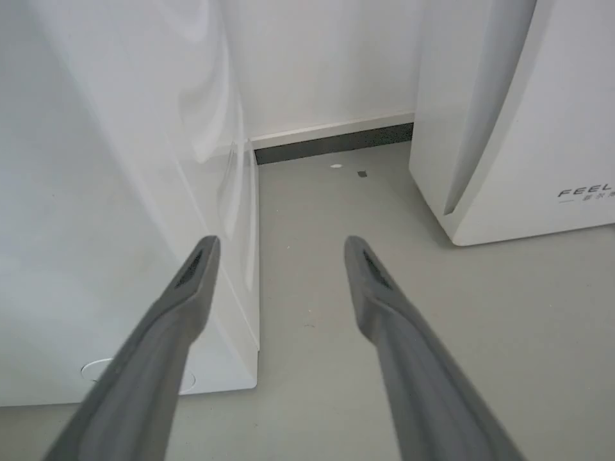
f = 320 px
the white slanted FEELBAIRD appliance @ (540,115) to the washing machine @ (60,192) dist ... 420 millimeters
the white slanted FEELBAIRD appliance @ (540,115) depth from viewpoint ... 336 millimeters
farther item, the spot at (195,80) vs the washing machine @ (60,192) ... the spot at (195,80)
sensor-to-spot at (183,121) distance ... 239 millimeters
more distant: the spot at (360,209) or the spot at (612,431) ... the spot at (360,209)
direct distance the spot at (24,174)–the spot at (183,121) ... 124 millimeters
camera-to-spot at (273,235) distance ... 576 millimeters
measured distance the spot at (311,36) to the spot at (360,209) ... 331 millimeters
